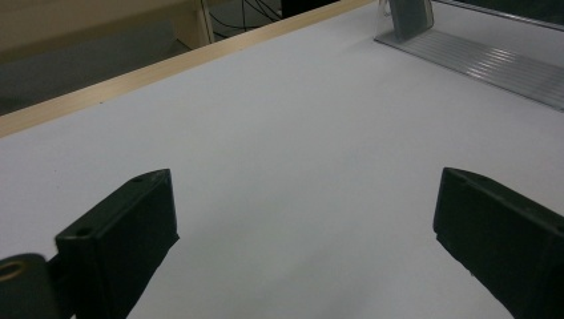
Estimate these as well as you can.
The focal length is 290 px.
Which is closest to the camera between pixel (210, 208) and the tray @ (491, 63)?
pixel (210, 208)

